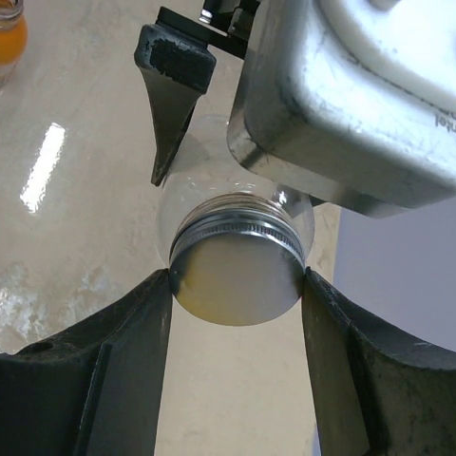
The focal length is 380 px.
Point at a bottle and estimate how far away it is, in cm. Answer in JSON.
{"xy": [236, 230], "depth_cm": 13.0}
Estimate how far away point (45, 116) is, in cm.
39.2
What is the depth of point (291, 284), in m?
0.146
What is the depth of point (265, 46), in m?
0.061
